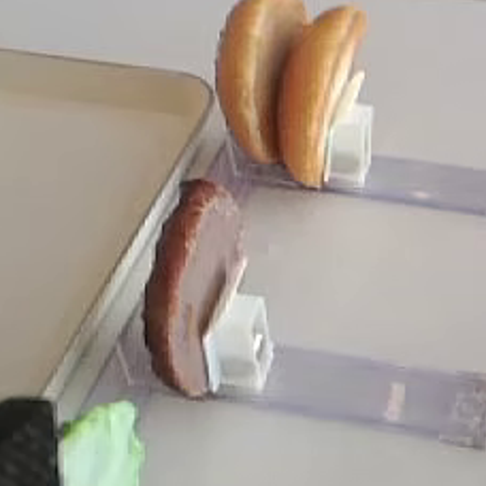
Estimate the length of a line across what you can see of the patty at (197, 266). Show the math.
Physical size ≈ 8.3 cm
Endpoints: (167, 383), (219, 183)
Size in the image = √((219 - 167)² + (383 - 183)²) = 207 px
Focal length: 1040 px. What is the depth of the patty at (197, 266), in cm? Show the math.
Distance from the camera = focal length × physical size / size in the image = 1040 × 8.3 / 207 = 41.7 cm
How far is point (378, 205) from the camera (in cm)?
55.2
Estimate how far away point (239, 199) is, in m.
0.556
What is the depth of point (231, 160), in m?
0.560
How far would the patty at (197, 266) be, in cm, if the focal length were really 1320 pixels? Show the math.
Distance from the camera = focal length × physical size / size in the image = 1320 × 8.3 / 207 = 52.9 cm
